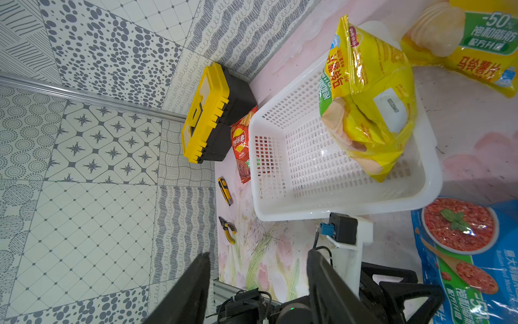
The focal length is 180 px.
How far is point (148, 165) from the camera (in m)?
0.81
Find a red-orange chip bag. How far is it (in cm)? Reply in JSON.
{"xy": [240, 127], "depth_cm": 60.1}
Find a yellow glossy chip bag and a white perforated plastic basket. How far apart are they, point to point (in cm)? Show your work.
Yellow glossy chip bag: pixel (367, 95), depth ≈ 21.5 cm
White perforated plastic basket: pixel (308, 181), depth ≈ 45.2 cm
Difference across the image ≈ 12.3 cm
Depth difference = 45.2 − 21.5 = 23.7 cm
Distance = √(difference across the image² + depth difference²) = √(12.3² + 23.7²) = 26.7 cm
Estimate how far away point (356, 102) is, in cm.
21.1
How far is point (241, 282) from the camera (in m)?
0.65
